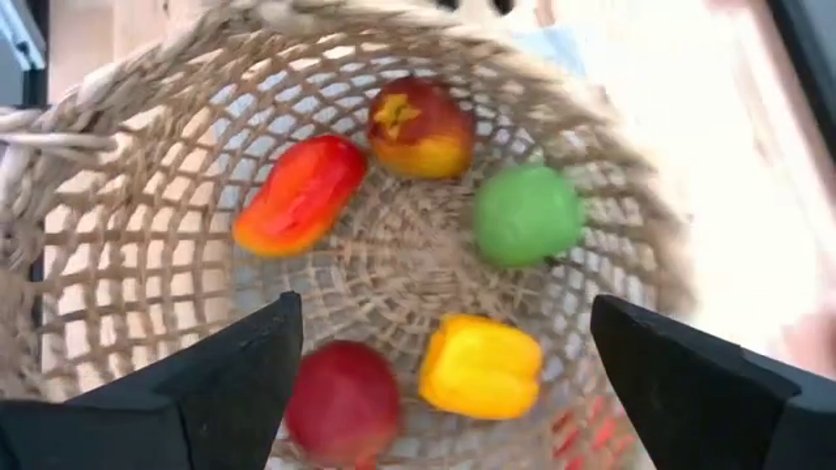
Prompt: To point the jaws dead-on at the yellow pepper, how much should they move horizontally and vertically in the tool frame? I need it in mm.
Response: Right by 34 millimetres; down by 120 millimetres

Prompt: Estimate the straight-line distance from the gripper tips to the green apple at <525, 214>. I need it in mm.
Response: 198 millimetres

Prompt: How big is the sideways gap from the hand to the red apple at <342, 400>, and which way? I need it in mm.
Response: Left by 54 millimetres

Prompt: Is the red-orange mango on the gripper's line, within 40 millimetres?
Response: No

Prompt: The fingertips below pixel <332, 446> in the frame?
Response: No

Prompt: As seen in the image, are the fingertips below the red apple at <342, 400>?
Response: No

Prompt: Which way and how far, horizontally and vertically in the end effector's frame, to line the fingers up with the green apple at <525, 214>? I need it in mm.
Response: Right by 66 millimetres; down by 32 millimetres

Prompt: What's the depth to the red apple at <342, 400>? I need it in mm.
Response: 252 millimetres

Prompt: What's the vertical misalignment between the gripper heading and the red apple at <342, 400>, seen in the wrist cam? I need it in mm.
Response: Down by 124 millimetres

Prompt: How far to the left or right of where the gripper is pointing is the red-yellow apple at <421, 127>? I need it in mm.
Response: Left by 6 millimetres

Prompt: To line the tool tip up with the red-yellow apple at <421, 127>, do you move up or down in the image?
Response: Up

